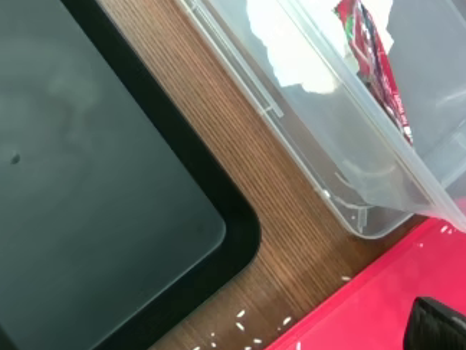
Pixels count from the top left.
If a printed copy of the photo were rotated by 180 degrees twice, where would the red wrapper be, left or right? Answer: right
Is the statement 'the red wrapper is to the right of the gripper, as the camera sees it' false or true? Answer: true
